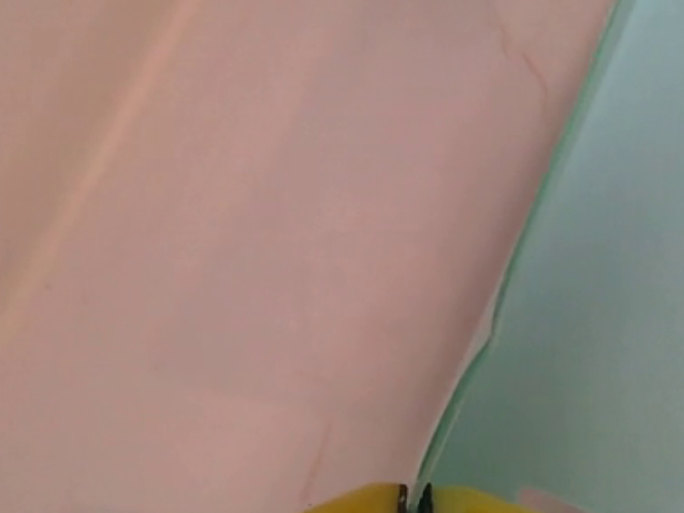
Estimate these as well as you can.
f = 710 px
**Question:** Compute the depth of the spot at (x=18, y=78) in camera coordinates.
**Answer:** About 0.444 m

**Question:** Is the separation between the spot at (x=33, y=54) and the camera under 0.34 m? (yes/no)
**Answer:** No

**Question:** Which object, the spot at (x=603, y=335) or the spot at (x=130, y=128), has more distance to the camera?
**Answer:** The spot at (x=130, y=128)

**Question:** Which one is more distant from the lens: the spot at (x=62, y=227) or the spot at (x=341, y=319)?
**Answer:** The spot at (x=62, y=227)

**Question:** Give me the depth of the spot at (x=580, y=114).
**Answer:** About 0.224 m

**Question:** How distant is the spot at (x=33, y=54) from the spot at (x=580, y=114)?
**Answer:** About 0.350 m

